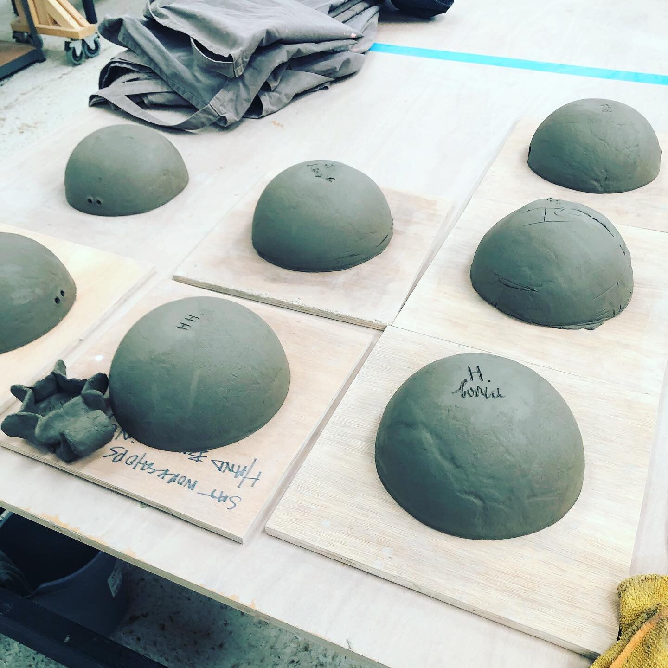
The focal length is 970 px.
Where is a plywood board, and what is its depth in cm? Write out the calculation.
Location: (478, 570)
Endpoints: (298, 471), (632, 540)
Apparent span = sqrt((632 - 298)^2 + (540 - 471)^2) = 341 px
True span ≈ 29.0 cm
Distance from the camera = focal length * true span / apparent span = 970 * 29.0 / 341 = 82.5 cm
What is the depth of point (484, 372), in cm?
84.5
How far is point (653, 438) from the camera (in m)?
0.896
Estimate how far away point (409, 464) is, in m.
0.829
